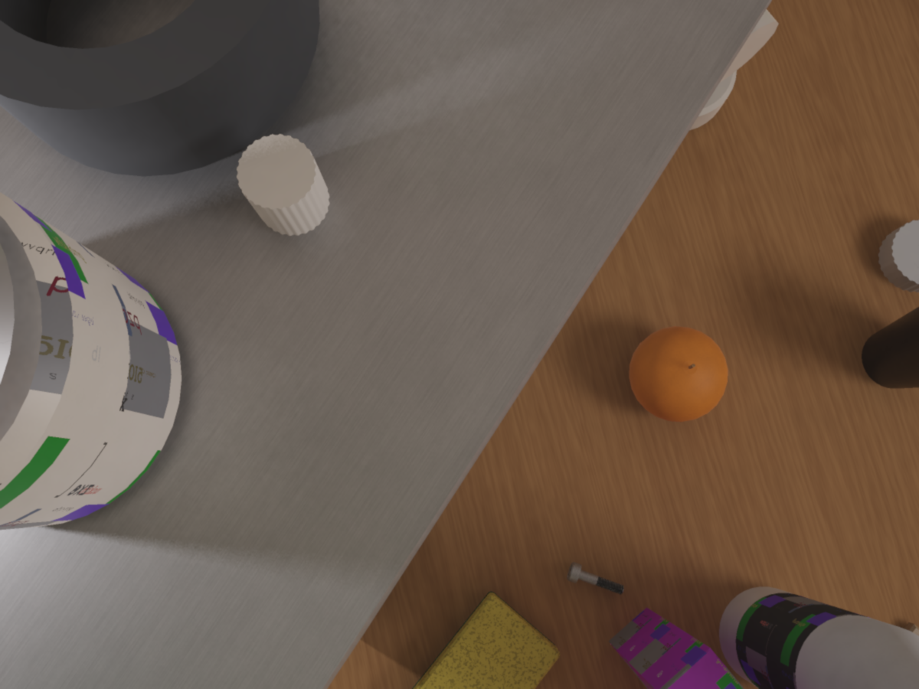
Along the camera's viewing axis, pixel (609, 664) is 64.3 centimeters out.
Measured from the camera, the bolt at (592, 579) is 64.3 centimeters away.
The camera sees the cap at (283, 184) at a depth of 24.2 centimeters.
